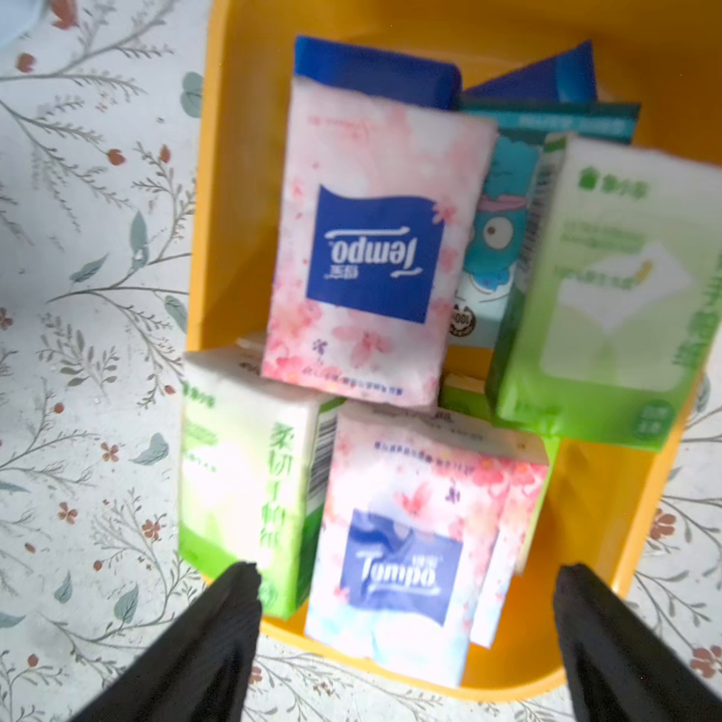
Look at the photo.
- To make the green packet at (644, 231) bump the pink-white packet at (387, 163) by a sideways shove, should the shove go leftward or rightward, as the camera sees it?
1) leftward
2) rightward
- 1) leftward
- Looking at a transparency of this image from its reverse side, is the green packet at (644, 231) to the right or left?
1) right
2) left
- 2) left
